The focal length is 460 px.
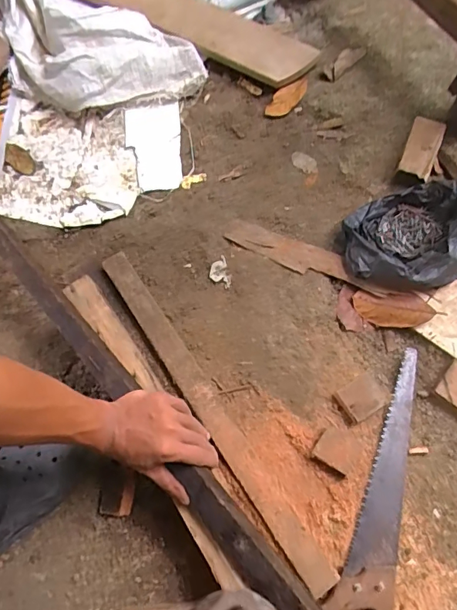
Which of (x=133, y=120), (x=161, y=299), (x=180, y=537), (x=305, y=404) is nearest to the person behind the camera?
(x=180, y=537)

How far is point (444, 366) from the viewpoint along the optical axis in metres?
0.685

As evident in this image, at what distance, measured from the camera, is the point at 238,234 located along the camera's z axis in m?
0.775

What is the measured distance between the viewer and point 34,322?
2.459 feet

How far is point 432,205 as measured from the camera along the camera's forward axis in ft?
2.469

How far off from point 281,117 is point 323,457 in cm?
60.8

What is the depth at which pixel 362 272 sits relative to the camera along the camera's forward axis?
2.306ft

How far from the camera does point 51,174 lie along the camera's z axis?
83.4cm

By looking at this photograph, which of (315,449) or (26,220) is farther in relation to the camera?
(26,220)

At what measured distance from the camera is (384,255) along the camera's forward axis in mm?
698

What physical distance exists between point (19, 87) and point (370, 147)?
669 mm

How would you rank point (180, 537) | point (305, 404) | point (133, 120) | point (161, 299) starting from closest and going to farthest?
point (180, 537) < point (305, 404) < point (161, 299) < point (133, 120)

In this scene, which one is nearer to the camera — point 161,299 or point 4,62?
point 161,299

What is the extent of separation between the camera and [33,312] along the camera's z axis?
29.72 inches

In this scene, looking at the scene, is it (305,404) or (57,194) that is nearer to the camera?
(305,404)

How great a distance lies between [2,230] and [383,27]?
0.824 m

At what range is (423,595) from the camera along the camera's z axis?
572 mm

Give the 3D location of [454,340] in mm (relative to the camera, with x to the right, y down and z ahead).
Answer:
(339, 53, 688)

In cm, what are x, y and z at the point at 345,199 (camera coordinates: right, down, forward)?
(20.2, -18.1, 79.1)

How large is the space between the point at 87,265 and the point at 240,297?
258 mm

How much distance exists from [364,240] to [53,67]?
63.4 centimetres

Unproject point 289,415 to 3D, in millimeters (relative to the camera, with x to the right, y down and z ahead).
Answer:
(89, 158, 663)

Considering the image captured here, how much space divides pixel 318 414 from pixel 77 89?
70.3 cm
